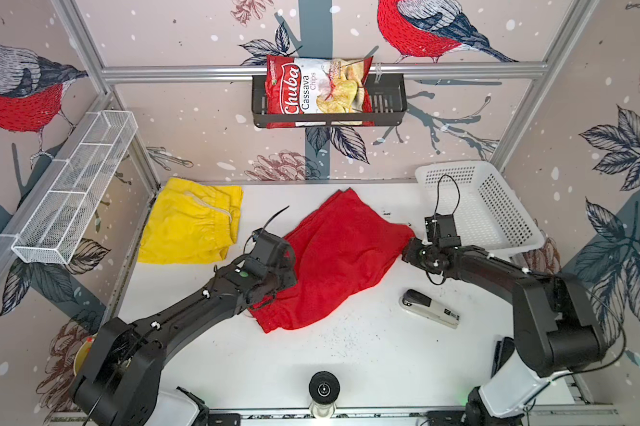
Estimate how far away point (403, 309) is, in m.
0.936
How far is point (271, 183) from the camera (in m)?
1.290
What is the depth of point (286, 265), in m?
0.788
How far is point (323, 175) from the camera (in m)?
1.275
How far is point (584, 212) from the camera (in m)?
0.843
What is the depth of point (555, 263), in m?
0.951
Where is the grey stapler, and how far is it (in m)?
(412, 300), 0.897 m
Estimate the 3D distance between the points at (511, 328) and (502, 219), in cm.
65.8
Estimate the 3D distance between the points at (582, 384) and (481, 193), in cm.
59.1
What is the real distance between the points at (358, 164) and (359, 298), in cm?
50.6
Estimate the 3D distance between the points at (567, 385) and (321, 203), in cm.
79.0
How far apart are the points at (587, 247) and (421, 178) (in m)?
0.459
